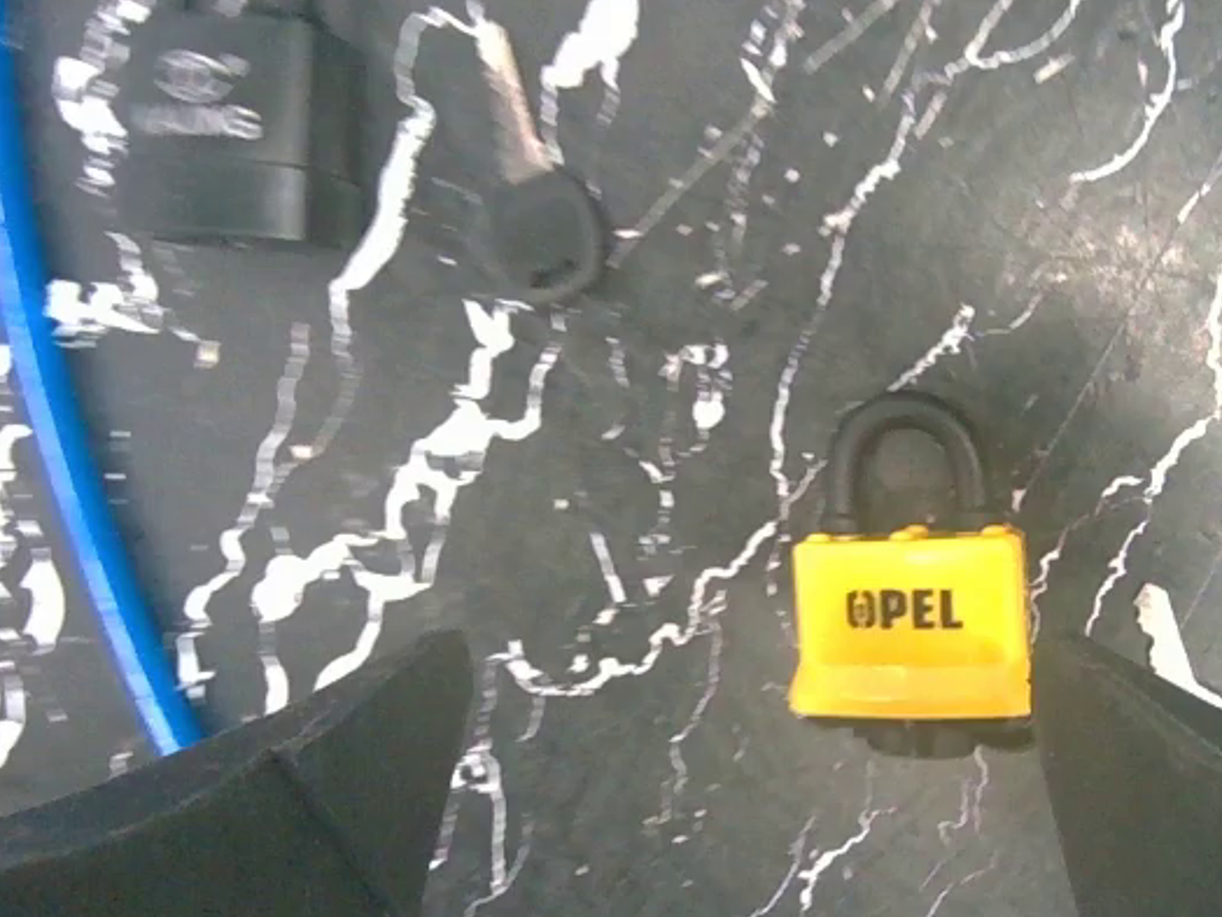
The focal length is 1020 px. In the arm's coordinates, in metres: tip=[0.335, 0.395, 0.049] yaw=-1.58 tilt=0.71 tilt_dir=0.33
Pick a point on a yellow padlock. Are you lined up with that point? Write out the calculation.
Yellow padlock: pixel (908, 596)
Where the gripper would land if it went straight down: (762, 589)
Gap right in the picture ≈ 0.028 m
Gap up in the picture ≈ 0.008 m
Picture right, in the arm's axes = (cos(yaw), sin(yaw)) = (cos(-1.58), sin(-1.58)) = (-0.009, -1.000)
Picture up, in the arm's axes = (-sin(yaw), cos(yaw)) = (1.000, -0.009)
Move = gap right · picture right + gap up · picture up = 0.028 · (-0.009, -1.000) + 0.008 · (1.000, -0.009) = (0.008, -0.028) m
Target = tip + move = (0.335, 0.395) + (0.008, -0.028) = (0.343, 0.367) m
Length of the move = √(0.008² + (-0.028)²) = 0.029 m
Lined up (within 0.02 m)? 0.029 ≥ 0.02, so no
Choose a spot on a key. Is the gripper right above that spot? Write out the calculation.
Key: pixel (544, 232)
Where the gripper would land if it went straight down: (762, 589)
Gap right in the picture ≈ -0.038 m
Gap up in the picture ≈ 0.062 m
Picture right, in the arm's axes = (cos(yaw), sin(yaw)) = (cos(-1.58), sin(-1.58)) = (-0.009, -1.000)
Picture up, in the arm's axes = (-sin(yaw), cos(yaw)) = (1.000, -0.009)
Move = gap right · picture right + gap up · picture up = -0.038 · (-0.009, -1.000) + 0.062 · (1.000, -0.009) = (0.062, 0.037) m
Target = tip + move = (0.335, 0.395) + (0.062, 0.037) = (0.397, 0.432) m
Length of the move = √(0.062² + 0.037²) = 0.072 m
Lined up (within 0.02 m)? 0.072 ≥ 0.02, so no
